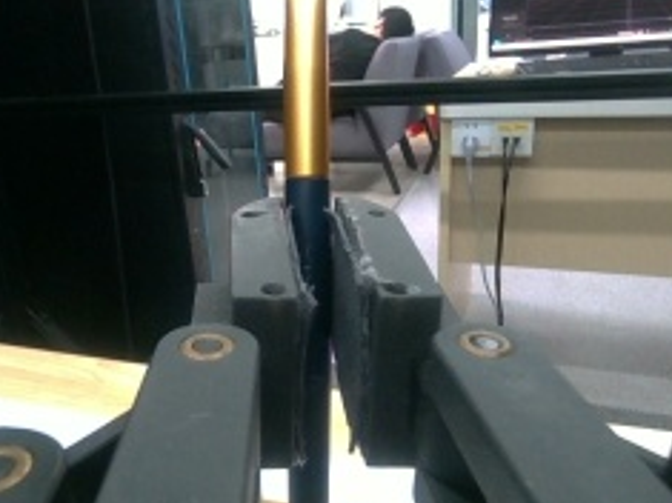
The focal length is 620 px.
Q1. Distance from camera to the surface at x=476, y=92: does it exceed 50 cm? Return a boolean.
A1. true

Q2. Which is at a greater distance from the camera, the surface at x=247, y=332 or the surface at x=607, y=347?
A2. The surface at x=607, y=347, it's more distant.

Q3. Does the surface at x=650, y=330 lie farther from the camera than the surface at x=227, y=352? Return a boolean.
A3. true

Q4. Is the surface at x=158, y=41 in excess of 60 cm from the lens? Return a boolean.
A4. true

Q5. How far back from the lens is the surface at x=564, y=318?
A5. Around 196 cm.

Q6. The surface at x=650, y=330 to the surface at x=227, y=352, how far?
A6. 201 cm

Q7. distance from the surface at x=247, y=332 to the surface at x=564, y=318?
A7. I'd say 202 cm.

